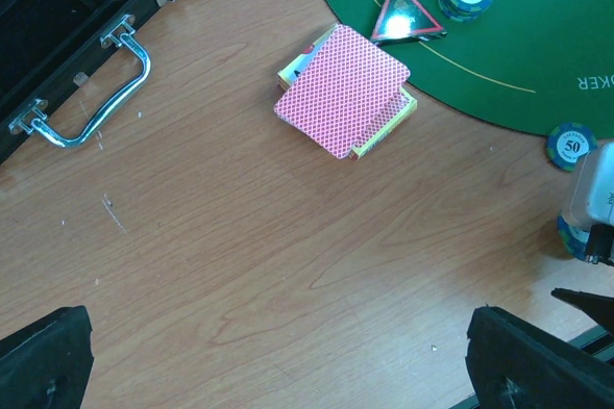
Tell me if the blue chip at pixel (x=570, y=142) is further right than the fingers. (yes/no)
yes
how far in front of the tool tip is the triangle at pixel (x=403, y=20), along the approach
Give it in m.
0.292
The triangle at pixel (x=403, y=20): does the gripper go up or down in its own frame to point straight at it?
up
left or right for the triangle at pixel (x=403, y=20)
right
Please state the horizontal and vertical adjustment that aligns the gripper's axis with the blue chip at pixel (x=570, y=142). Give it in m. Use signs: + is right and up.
[0.235, -0.033]
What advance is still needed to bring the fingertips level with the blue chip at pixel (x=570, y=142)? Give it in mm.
240
